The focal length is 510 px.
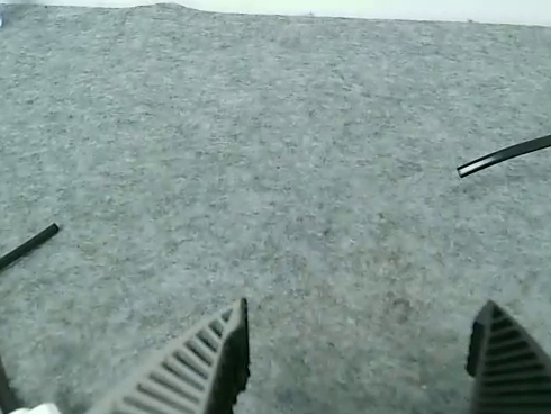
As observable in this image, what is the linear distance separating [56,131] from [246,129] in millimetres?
107

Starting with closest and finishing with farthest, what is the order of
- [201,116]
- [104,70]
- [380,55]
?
[201,116] → [104,70] → [380,55]

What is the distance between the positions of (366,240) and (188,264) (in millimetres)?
83

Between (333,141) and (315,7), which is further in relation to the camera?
(315,7)

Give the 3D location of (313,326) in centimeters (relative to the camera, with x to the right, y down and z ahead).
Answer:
(1.5, 4.9, 20.3)

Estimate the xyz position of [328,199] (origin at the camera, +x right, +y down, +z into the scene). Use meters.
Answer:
(0.027, -0.004, 0.258)

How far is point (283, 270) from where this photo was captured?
0.22 meters

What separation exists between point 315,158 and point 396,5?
0.649 ft

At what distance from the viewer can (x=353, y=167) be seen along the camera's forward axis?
10.88 inches

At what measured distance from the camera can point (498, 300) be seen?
0.21m

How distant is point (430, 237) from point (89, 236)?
16.0cm

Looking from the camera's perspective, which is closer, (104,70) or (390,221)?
(390,221)

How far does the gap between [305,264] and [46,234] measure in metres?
0.12

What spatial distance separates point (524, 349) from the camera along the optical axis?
0.10 metres

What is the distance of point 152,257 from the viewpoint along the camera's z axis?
230 millimetres

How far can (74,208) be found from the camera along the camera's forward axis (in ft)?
0.82

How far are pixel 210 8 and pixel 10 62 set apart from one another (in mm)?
154

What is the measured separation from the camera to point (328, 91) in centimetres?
33.1

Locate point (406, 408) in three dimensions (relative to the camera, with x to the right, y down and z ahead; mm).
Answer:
(47, 73, 179)

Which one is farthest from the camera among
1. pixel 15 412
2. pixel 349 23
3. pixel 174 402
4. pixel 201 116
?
pixel 349 23

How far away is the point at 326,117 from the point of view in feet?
1.02

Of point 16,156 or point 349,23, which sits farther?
point 349,23

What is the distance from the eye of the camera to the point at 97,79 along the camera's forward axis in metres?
0.34
